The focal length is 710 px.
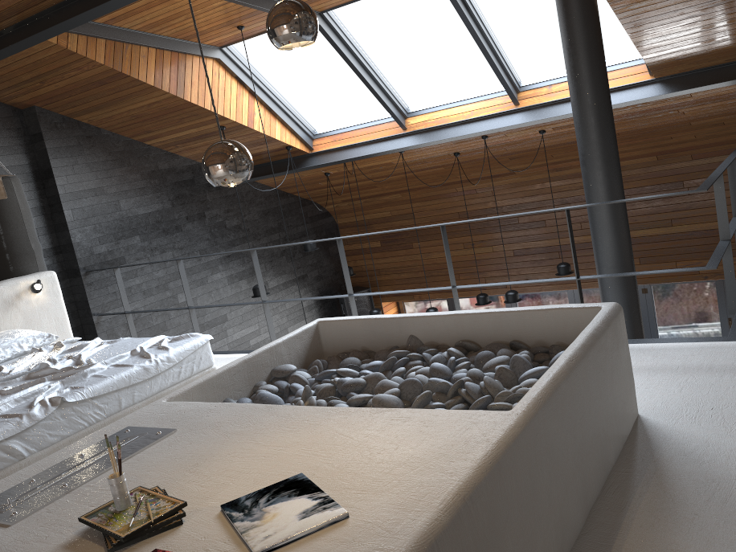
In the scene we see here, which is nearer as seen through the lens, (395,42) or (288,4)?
(288,4)

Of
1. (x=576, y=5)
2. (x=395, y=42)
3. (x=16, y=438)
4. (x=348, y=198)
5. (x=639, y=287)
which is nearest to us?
(x=16, y=438)

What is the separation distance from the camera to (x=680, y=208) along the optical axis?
856 centimetres

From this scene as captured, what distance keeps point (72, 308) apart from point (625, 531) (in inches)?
253

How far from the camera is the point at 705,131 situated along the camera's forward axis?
766 centimetres

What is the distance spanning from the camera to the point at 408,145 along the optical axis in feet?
25.6

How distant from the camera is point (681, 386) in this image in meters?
3.72

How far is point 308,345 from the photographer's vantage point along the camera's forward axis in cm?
424

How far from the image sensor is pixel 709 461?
2.91m

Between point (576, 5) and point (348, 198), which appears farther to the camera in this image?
point (348, 198)

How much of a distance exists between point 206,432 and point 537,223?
24.6 ft

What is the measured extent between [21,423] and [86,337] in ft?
14.7

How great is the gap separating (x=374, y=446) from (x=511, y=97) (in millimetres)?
5434

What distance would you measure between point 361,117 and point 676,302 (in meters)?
4.81

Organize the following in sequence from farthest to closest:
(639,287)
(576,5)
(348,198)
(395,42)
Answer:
(348,198) → (639,287) → (395,42) → (576,5)

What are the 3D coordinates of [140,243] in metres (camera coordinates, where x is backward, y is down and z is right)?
(-8.06, -0.36, -2.56)

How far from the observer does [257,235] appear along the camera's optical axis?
9689 mm

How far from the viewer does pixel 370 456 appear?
2.23 meters

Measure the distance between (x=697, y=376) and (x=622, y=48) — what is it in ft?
12.3

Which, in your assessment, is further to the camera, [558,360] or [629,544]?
[558,360]

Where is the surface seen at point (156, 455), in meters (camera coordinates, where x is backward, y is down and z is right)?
(-2.63, 0.66, -0.78)

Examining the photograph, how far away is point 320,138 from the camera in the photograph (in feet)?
27.9

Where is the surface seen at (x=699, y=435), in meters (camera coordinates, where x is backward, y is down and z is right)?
(-3.15, 0.71, 1.47)
